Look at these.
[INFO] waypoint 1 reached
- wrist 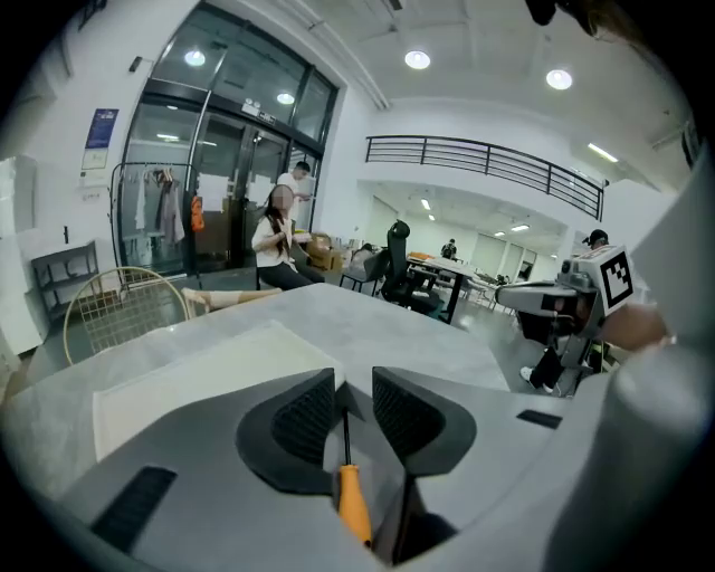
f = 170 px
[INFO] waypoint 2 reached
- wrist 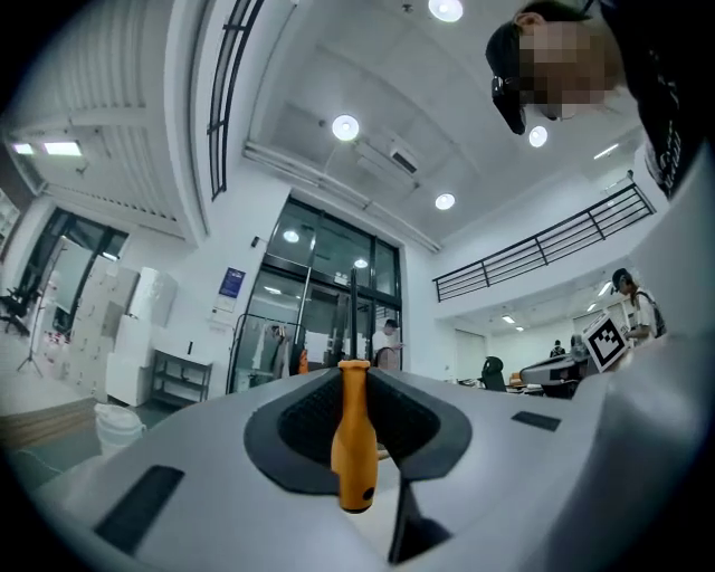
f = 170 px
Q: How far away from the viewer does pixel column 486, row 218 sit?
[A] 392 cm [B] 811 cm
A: [A] 392 cm
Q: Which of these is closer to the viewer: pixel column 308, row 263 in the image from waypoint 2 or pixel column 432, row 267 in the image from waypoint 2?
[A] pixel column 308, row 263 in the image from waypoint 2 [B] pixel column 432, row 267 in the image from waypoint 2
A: [A] pixel column 308, row 263 in the image from waypoint 2
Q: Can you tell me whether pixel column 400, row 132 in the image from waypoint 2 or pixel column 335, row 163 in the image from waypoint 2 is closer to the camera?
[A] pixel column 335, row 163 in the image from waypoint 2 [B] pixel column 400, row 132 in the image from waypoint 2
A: [B] pixel column 400, row 132 in the image from waypoint 2
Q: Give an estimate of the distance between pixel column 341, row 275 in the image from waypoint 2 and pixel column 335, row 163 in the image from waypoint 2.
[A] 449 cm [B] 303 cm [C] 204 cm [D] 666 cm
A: [B] 303 cm
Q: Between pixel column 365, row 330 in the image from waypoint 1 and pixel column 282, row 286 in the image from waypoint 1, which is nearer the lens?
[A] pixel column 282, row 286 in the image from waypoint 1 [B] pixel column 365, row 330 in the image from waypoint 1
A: [B] pixel column 365, row 330 in the image from waypoint 1
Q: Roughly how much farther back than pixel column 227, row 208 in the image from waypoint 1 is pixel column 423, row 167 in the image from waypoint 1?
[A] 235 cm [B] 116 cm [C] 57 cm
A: [B] 116 cm
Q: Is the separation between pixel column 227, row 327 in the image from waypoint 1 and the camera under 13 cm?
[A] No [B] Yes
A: [A] No
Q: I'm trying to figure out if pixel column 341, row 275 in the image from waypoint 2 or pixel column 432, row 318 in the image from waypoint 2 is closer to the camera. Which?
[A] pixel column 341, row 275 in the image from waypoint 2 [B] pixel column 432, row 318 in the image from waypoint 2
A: [A] pixel column 341, row 275 in the image from waypoint 2
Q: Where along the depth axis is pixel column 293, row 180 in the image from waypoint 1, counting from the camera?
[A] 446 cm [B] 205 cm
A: [B] 205 cm
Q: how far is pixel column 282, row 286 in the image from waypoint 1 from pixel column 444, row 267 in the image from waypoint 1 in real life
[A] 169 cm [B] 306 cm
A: [A] 169 cm
